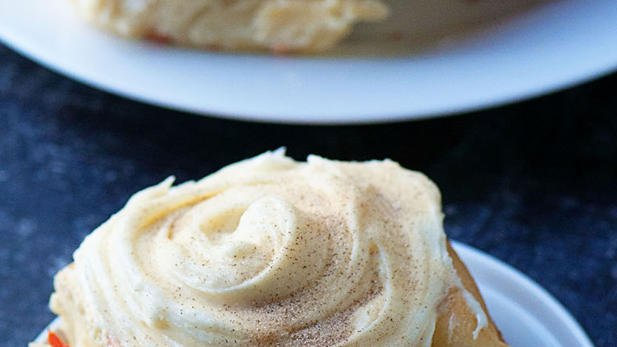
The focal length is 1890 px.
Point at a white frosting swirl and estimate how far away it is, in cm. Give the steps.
Pixel: (273, 290)
Edges: (85, 300), (451, 280)
Apparent span = √((451 − 85)² + (300 − 280)²) = 367 px
True span ≈ 7.5 cm
Distance from the camera = focal length × true span ÷ apparent span = 1890 × 7.5 ÷ 367 = 38.6 cm
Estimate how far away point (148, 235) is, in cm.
40.3
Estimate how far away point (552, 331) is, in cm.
43.8
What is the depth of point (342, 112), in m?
0.505
